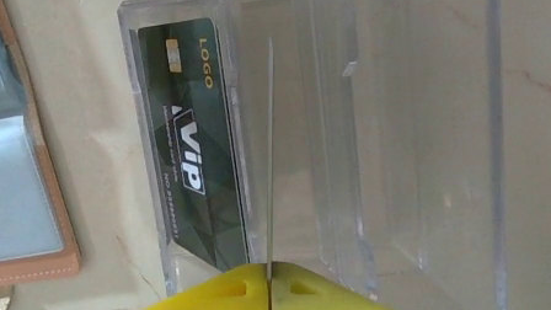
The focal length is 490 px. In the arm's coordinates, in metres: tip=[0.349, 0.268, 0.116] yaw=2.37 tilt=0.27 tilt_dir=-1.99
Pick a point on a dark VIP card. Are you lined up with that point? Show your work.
Dark VIP card: pixel (194, 154)
Going straight down, the gripper lands at: (292, 153)
Offset right in the picture ≈ -0.031 m
Offset up in the picture ≈ 0.007 m
Picture right, in the arm's axes = (cos(yaw), sin(yaw)) = (cos(2.37), sin(2.37)) = (-0.717, 0.697)
Picture up, in the arm's axes = (-sin(yaw), cos(yaw)) = (-0.697, -0.717)
Move = offset right * picture right + offset up * picture up = -0.031 * (-0.717, 0.697) + 0.007 * (-0.697, -0.717) = (0.017, -0.027) m
Goal = tip + move = (0.349, 0.268) + (0.017, -0.027) = (0.366, 0.241) m
Distance to move = sqrt(0.017^2 + (-0.027)^2) = 0.032 m
Lined up (within 0.02 m)? 0.032 >= 0.02, so no
